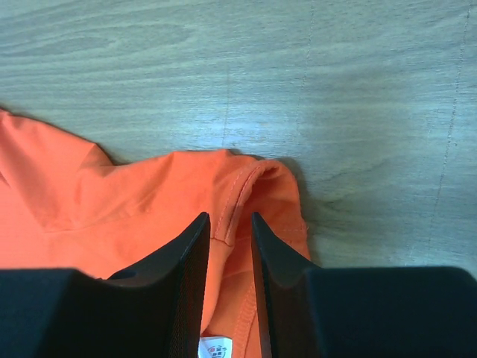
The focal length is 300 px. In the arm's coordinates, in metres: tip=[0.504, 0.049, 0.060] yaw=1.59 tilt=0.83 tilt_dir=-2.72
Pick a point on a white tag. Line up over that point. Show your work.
White tag: pixel (222, 344)
Spot straight below the gripper: (241, 212)
Gap right in the image ≈ -0.027 m
Gap up in the image ≈ -0.104 m
Image right, in the arm's axes = (cos(yaw), sin(yaw)) = (cos(1.59), sin(1.59)) = (-0.019, 1.000)
Image up, in the arm's axes = (-sin(yaw), cos(yaw)) = (-1.000, -0.019)
Move = gap right × image right + gap up × image up = -0.027 × (-0.019, 1.000) + (-0.104) × (-1.000, -0.019) = (0.105, -0.025) m
New position = tip + move = (0.504, 0.049) + (0.105, -0.025) = (0.609, 0.024) m
Distance to move = √(0.105² + (-0.025)²) = 0.108 m
Lined up to begin with (within 0.02 m)? 0.108 ≥ 0.02, so no
